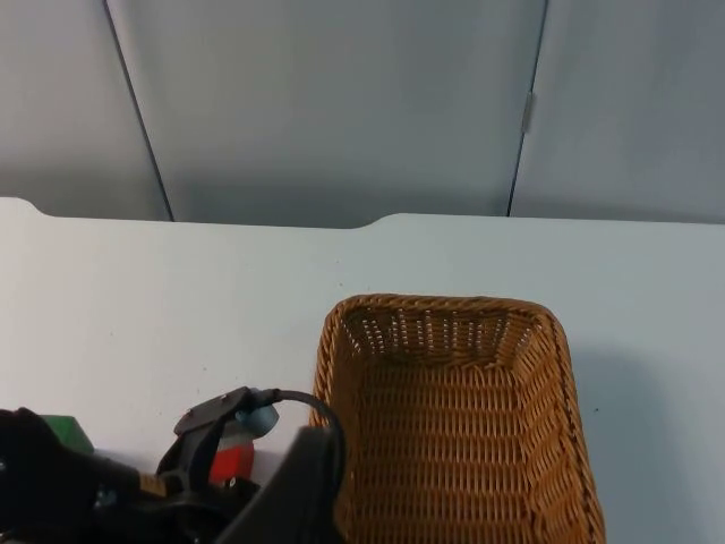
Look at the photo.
Input: Work out how far the grey partition wall located at <341, 103> is from the camera's viewpoint. (in cm)
Output: ~71.4 cm
Input: Quick one: depth of pixel <87, 194>? (in cm)
Output: ~83.9 cm
Input: Could you estimate how far pixel <210, 452> is from the camera? (in cm)
Output: ~41.3 cm
Input: Find the distance between pixel <680, 305> and the camera. (in cm)
Output: ~67.3 cm
Input: From the camera, how far is pixel <187, 241>? (in cm)
Output: ~74.7 cm
Input: Report the depth value at pixel <18, 236>. (in cm)
Output: ~75.7 cm
